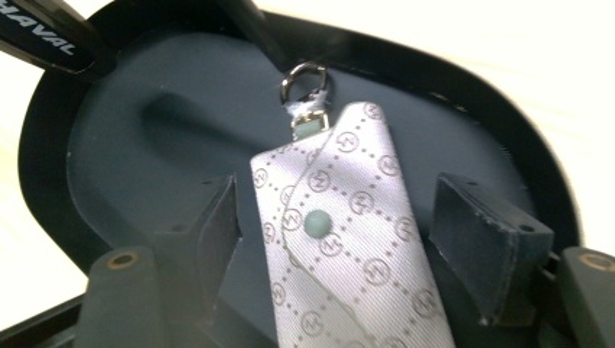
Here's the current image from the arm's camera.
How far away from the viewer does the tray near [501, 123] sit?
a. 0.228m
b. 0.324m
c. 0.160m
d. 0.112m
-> d
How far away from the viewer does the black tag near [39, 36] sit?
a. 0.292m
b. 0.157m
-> b
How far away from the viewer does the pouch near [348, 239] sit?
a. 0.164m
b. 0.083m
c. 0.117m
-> c
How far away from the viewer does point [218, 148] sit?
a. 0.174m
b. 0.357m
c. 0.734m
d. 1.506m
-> a
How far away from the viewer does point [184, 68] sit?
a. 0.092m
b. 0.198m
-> b
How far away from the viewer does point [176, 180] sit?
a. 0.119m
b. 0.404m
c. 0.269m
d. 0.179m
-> d
